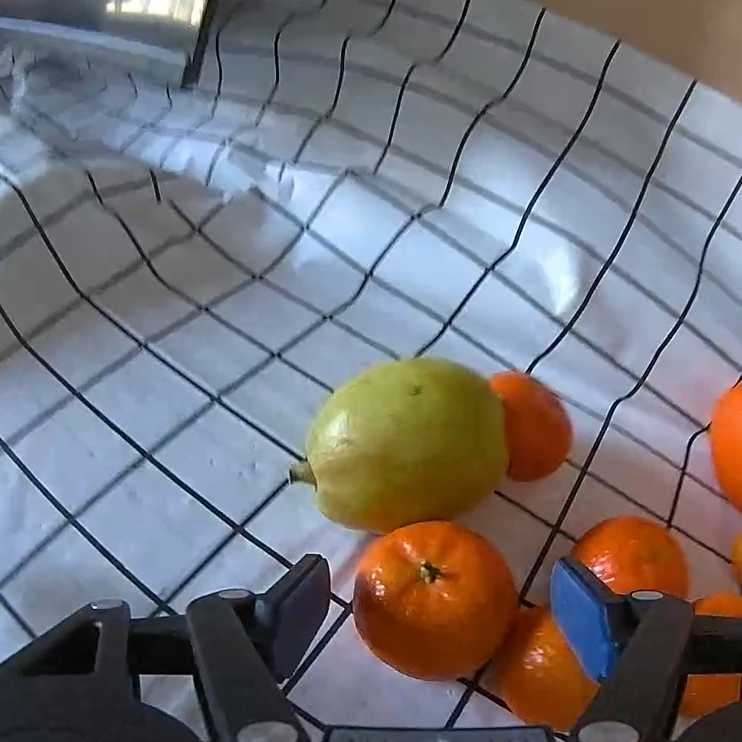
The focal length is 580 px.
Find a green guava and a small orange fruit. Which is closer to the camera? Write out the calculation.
Green guava: pixel (408, 441), depth ~ 16.9 cm
Small orange fruit: pixel (537, 423), depth ~ 21.6 cm
Comparison: 16.9 < 21.6
Closer to the camera: green guava
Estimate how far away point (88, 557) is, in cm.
16.3
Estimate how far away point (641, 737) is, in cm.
5.6
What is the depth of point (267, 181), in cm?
29.2
